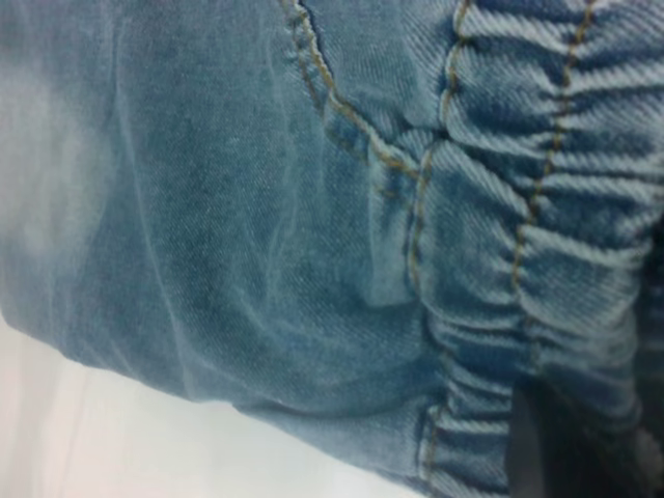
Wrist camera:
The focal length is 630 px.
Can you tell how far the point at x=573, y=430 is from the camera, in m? 0.104
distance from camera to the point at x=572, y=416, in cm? 10.8
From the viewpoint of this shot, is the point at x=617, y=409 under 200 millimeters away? Yep.
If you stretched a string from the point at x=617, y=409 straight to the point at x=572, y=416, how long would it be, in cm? 0.8
